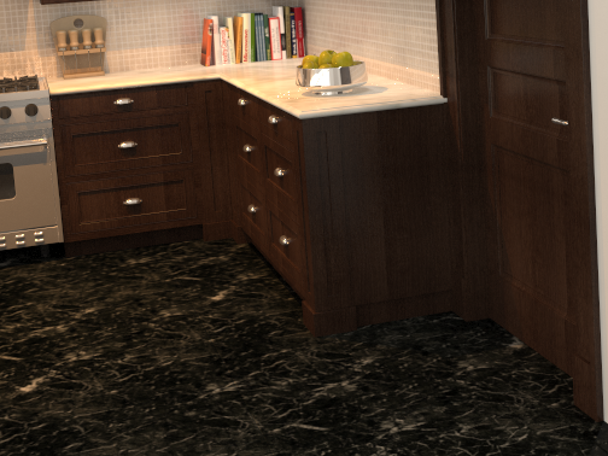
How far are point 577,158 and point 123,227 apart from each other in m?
3.07

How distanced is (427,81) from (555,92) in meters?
0.95

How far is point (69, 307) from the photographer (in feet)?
16.3

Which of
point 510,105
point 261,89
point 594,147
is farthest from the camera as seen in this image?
point 261,89

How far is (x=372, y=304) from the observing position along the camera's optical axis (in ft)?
14.5

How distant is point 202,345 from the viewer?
4.35 m

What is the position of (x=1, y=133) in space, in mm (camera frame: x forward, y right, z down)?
(5473, -1542, -487)

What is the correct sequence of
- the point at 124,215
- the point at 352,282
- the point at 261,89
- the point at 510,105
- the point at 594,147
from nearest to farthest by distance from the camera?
1. the point at 594,147
2. the point at 510,105
3. the point at 352,282
4. the point at 261,89
5. the point at 124,215

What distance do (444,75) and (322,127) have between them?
543 millimetres

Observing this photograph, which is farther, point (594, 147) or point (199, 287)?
point (199, 287)

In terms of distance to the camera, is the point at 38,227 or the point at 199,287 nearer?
the point at 199,287

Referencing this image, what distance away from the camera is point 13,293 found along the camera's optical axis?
523cm

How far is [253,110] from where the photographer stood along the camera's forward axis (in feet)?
16.5

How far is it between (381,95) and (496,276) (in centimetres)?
87

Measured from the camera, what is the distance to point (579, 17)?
123 inches

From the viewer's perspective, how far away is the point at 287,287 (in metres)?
4.99

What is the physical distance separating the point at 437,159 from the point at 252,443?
1449 mm

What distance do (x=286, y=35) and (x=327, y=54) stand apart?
5.68 feet

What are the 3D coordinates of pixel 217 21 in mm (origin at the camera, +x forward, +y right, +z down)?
(6059, -499, -1189)

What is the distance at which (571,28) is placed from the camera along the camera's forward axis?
3.20 metres

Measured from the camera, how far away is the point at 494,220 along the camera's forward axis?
4.20m

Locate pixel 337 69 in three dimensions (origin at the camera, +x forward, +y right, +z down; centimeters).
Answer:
(444, 14, -67)

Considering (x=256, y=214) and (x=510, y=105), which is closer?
(x=510, y=105)
